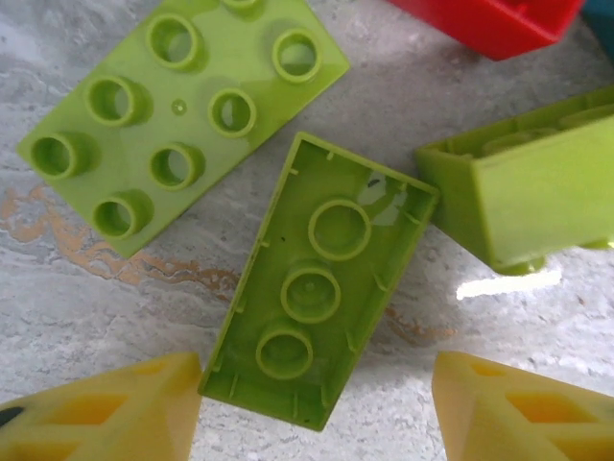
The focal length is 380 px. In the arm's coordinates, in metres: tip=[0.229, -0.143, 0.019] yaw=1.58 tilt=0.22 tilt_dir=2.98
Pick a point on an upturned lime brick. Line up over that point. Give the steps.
Upturned lime brick: at (317, 288)
Going straight down, the gripper lands at: (317, 372)
Gap right in the picture ≈ 0.000 m
Gap up in the picture ≈ 0.022 m
Picture right, in the arm's axes = (cos(yaw), sin(yaw)) = (cos(1.58), sin(1.58)) = (-0.009, 1.000)
Picture up, in the arm's axes = (-sin(yaw), cos(yaw)) = (-1.000, -0.009)
Move = gap right × picture right + gap up × picture up = 0.000 × (-0.009, 1.000) + 0.022 × (-1.000, -0.009) = (-0.022, 0.000) m
Goal = tip + move = (0.229, -0.143) + (-0.022, 0.000) = (0.207, -0.143) m
Distance to move = √((-0.022)² + 0.000²) = 0.022 m
Lined up before the move (within 0.02 m)? 0.022 ≥ 0.02, so no
